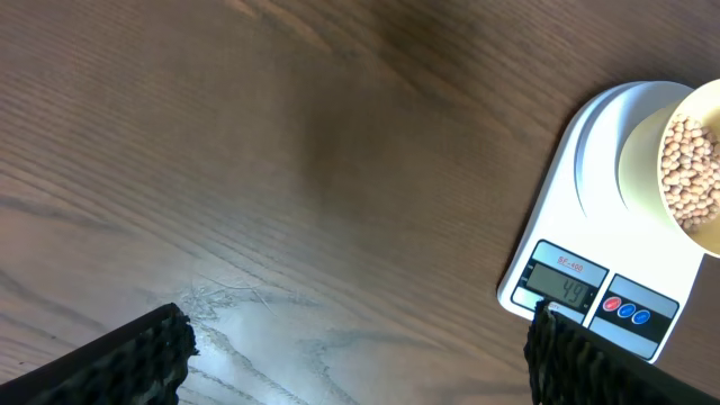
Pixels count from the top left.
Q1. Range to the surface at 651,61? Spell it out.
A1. Thirteen inches

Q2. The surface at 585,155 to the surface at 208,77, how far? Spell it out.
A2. Eleven inches

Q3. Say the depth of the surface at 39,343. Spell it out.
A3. Ten inches

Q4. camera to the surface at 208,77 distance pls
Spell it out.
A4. Ten inches

